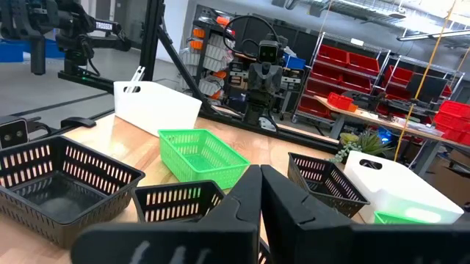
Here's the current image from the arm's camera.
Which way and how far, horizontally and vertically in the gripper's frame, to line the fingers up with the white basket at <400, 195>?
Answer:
9.8 inches to the right, 6.6 inches down
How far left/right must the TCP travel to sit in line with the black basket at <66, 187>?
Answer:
9.2 inches to the left
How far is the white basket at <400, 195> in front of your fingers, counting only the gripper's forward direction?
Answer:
approx. 8.7 inches
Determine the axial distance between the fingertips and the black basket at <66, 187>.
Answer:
approx. 6.8 inches
